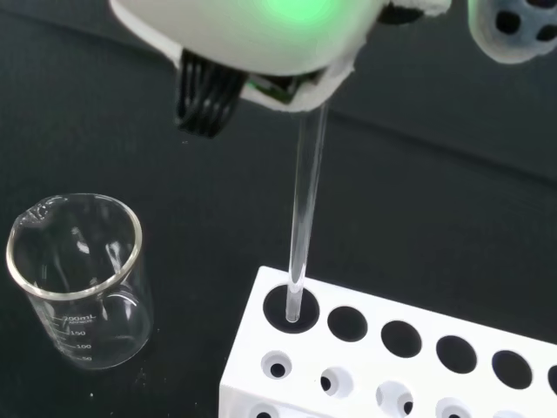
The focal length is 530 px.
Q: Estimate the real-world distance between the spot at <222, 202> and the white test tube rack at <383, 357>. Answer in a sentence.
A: Measured in 3D, the distance from the spot at <222, 202> to the white test tube rack at <383, 357> is 20.6 cm.
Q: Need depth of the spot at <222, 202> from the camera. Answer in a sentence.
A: Relative to the camera, the spot at <222, 202> sits at a depth of 43.1 cm.
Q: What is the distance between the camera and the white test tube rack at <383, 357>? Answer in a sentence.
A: Looking through the camera, the white test tube rack at <383, 357> is about 26.9 cm away.
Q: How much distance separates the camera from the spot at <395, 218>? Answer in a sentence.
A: The camera sees the spot at <395, 218> at a depth of 43.7 cm.
